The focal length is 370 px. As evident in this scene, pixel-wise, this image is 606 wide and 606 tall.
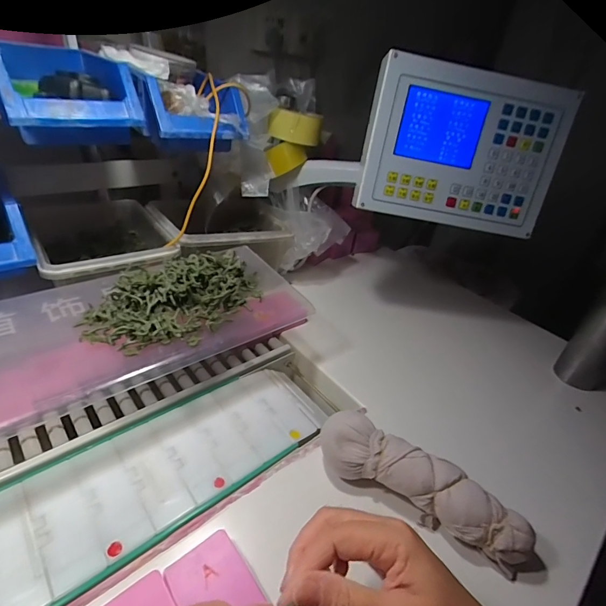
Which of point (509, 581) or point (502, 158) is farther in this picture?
point (502, 158)

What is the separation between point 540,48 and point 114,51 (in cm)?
109.1

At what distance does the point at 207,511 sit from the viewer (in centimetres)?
34.2

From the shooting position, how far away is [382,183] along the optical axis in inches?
18.88

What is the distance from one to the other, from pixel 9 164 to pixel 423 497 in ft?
2.063

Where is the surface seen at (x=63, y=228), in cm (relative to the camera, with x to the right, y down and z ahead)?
(-37.1, -11.5, 57.2)

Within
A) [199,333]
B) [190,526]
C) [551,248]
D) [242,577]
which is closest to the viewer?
[242,577]

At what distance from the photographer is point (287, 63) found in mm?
938

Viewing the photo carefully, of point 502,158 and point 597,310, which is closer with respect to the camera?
point 502,158

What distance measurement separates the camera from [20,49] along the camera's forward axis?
0.432 meters

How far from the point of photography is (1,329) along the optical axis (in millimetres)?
354

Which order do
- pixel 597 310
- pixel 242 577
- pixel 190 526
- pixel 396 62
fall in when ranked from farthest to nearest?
pixel 597 310 > pixel 396 62 > pixel 190 526 > pixel 242 577

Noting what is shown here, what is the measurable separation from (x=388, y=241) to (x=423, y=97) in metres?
0.587

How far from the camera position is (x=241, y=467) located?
376mm

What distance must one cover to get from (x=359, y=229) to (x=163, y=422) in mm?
635

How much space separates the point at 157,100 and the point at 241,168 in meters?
0.176

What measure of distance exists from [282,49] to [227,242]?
24.72 inches

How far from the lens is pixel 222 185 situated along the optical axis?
61.7 cm

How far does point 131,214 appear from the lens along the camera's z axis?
612 millimetres

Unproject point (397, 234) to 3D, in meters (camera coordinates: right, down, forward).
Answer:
(0.255, -0.184, 0.999)

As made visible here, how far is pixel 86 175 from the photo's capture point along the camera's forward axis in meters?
0.549

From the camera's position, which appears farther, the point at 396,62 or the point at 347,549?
the point at 396,62

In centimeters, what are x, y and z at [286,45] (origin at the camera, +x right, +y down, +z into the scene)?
(-4.1, -61.8, 88.8)
